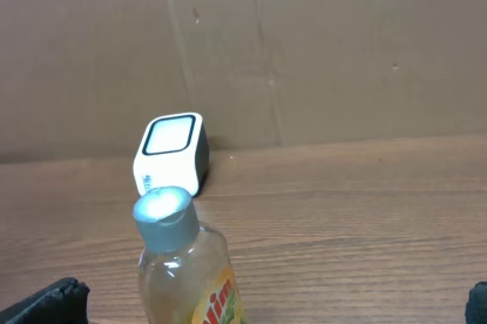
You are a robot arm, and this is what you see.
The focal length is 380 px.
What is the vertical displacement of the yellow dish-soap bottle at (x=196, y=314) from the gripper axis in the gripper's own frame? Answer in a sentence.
Move 97 millimeters down.
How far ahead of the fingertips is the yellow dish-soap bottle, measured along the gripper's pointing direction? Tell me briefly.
88 millimeters from the fingertips.
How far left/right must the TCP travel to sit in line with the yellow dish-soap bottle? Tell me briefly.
51 millimeters left or so.
